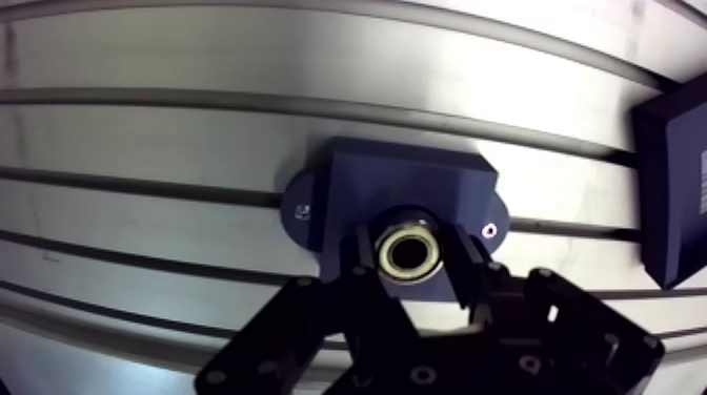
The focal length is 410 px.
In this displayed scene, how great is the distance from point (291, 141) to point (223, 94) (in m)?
0.041

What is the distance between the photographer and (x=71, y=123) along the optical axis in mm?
183

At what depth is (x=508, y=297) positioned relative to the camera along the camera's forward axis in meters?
0.110

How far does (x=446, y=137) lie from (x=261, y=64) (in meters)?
0.094

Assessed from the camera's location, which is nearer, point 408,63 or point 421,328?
point 408,63

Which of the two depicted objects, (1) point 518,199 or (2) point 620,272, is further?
(2) point 620,272

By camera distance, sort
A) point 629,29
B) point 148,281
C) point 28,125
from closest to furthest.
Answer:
point 629,29 → point 28,125 → point 148,281

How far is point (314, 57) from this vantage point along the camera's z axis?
6.82 inches

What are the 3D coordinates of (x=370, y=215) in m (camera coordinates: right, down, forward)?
(0.015, 0.006, 0.180)

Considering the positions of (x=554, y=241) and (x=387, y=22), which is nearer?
(x=387, y=22)

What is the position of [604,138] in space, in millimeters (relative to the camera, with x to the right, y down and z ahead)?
(148, -35, 187)

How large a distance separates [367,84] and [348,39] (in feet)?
0.074

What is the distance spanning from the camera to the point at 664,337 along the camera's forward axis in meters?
0.268

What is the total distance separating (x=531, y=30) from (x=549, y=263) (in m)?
0.138

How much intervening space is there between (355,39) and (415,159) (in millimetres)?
60

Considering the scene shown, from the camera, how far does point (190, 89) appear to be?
0.185m

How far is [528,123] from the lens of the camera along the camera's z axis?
0.607 ft

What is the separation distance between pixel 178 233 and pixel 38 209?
0.104 metres

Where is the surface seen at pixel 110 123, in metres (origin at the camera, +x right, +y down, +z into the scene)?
(-0.119, -0.041, 0.184)

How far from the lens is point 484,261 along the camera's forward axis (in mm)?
144

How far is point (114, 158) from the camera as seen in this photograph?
0.632 ft

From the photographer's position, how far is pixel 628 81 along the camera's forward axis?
17.3 cm

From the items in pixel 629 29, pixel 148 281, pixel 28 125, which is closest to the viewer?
pixel 629 29
